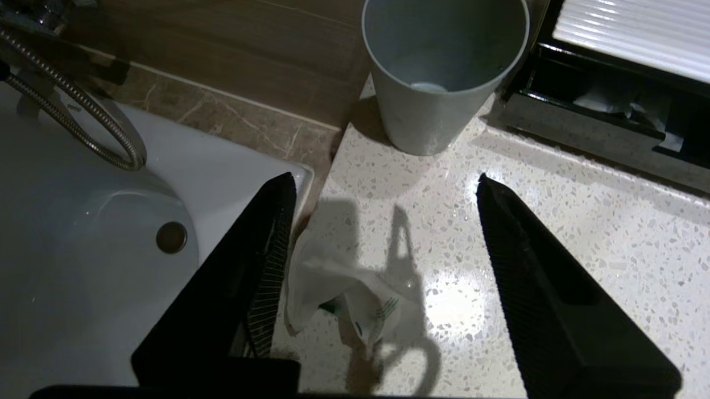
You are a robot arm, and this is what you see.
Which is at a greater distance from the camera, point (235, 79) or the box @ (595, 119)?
Point (235, 79)

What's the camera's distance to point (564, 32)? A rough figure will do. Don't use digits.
Two hundred eleven millimetres

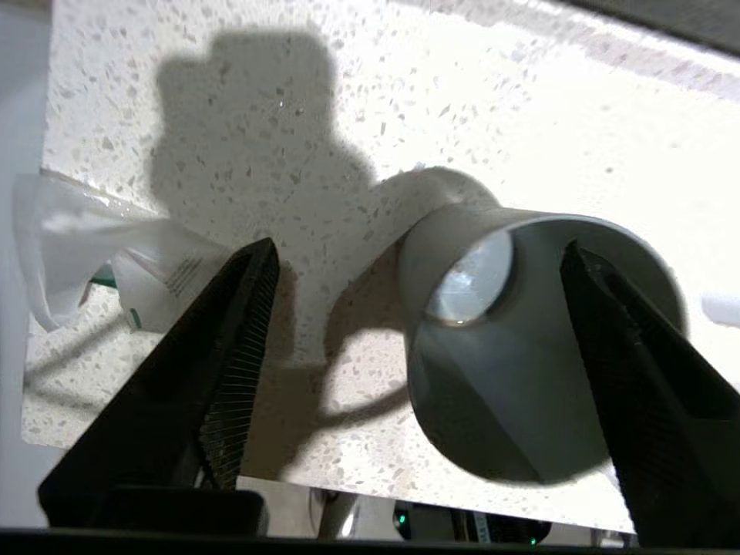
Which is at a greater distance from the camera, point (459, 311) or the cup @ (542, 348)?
Point (459, 311)

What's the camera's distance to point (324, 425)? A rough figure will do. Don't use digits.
Two hundred fifty-one millimetres

